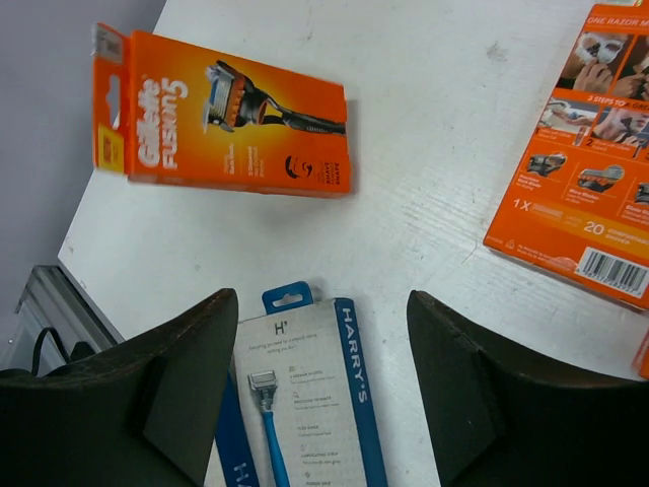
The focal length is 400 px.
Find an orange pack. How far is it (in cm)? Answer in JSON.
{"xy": [210, 119], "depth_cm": 27.1}
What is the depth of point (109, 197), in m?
0.566
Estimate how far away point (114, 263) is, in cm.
53.4
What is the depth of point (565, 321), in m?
0.262
